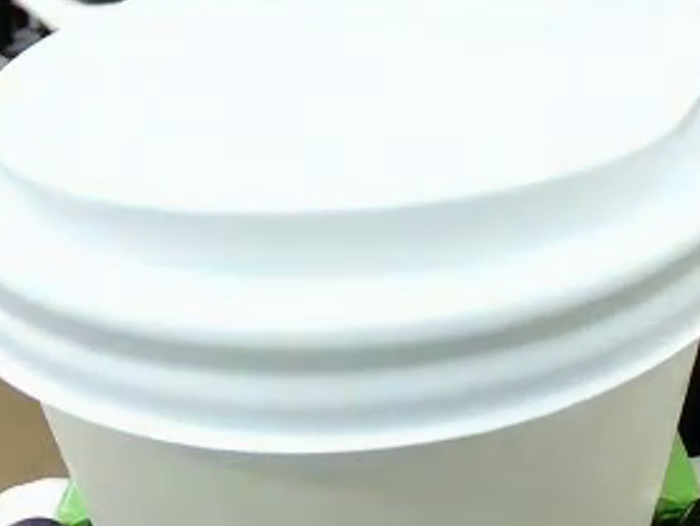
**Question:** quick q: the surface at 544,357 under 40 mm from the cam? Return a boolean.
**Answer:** false

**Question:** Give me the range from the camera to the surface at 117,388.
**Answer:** 71 mm

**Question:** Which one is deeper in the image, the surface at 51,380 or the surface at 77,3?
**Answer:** the surface at 77,3

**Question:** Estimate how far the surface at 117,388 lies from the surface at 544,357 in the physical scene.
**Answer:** 33 mm

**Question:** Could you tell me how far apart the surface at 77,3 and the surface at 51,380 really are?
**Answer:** 1786 mm

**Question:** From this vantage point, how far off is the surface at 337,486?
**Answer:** 74 mm

